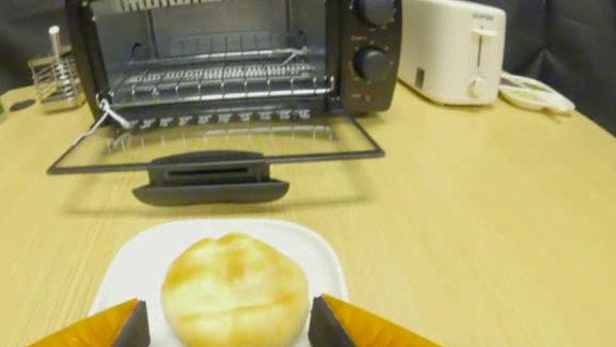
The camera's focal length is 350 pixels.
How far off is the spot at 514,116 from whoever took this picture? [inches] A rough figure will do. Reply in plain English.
Looking through the camera, the spot at 514,116 is about 17 inches away.

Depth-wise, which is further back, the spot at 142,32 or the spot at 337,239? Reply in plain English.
As for the spot at 142,32 and the spot at 337,239, the farther away is the spot at 142,32.

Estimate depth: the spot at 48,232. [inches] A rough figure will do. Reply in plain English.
The z-distance from the camera to the spot at 48,232 is 8 inches.

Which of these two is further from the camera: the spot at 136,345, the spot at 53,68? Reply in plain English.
Checking the spot at 136,345 against the spot at 53,68, the farther from the camera turns out to be the spot at 53,68.

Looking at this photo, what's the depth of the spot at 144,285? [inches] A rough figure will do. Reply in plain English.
The photo places the spot at 144,285 at a depth of 7 inches.

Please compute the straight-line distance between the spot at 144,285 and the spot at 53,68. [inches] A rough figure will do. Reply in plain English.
The Euclidean distance from the spot at 144,285 to the spot at 53,68 measures 17 inches.

